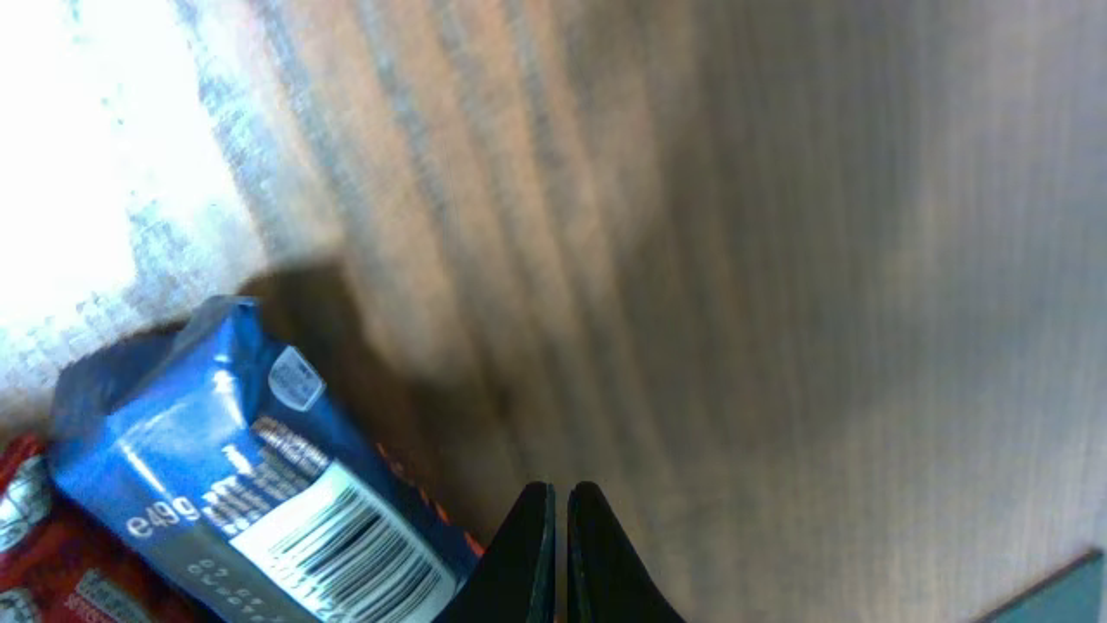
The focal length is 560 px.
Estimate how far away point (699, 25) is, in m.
0.09
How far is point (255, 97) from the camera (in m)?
0.08
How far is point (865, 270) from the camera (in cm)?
11.8
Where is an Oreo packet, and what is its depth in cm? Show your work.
Pixel: (213, 457)
Edges: (162, 574), (339, 411)
Size in pixels = √((339 − 162)² + (574 − 411)²) = 241 px
Real size ≈ 3.2 cm
Depth = focal length × real size / size in pixels = 560 × 3.2 / 241 = 7.4 cm
